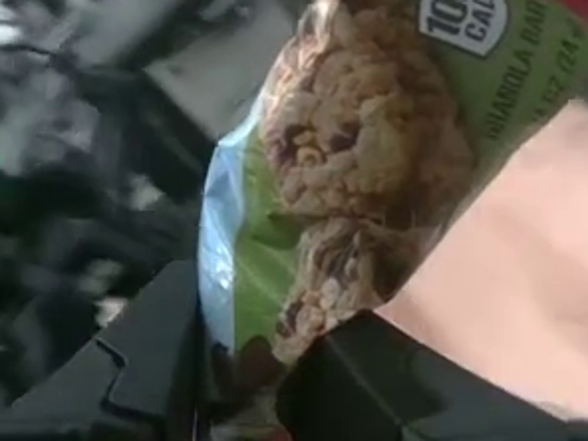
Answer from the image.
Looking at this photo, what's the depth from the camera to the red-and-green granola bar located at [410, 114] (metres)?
0.083 metres
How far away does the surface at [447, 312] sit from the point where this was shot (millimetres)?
471 millimetres
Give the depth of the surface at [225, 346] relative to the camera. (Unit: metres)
0.088 metres
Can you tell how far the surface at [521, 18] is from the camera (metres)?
0.085 metres
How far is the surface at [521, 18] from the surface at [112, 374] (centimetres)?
6.5 centimetres
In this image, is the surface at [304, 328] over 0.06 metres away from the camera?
Yes
